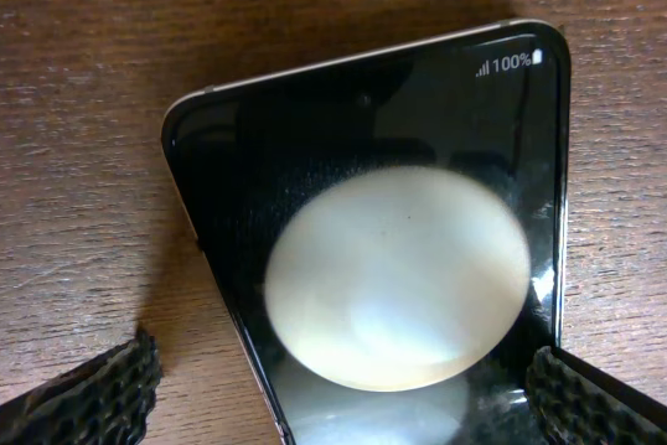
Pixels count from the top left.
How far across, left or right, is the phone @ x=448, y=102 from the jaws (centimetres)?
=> right by 1.8 centimetres
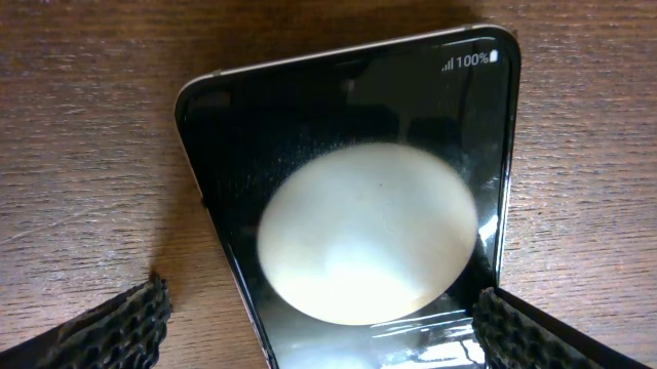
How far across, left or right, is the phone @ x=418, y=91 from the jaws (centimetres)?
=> right by 2.0 centimetres
